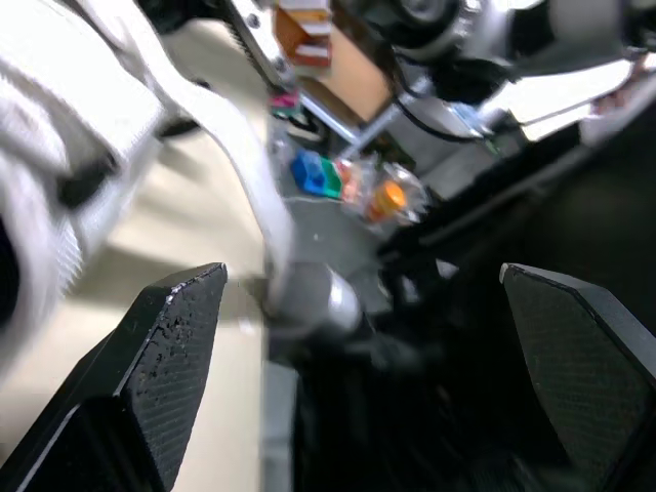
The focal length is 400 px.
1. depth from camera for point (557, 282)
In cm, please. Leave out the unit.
8.3
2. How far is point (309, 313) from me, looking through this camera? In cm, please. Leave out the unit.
38.5
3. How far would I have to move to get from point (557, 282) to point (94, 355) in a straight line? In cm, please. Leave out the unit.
8.7
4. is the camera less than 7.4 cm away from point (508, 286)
no
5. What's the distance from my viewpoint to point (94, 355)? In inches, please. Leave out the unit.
2.5
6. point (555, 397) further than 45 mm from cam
yes
